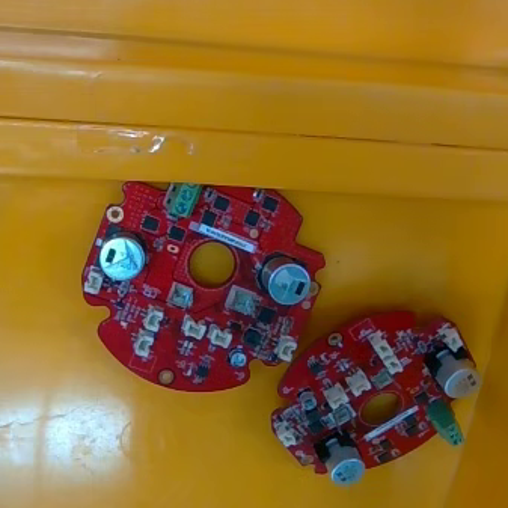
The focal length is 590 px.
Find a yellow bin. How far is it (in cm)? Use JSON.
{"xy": [415, 38], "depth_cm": 21.3}
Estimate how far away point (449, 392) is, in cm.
24.5
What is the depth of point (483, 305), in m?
0.257
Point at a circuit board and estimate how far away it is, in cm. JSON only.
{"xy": [139, 260], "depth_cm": 21.6}
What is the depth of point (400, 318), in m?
0.246
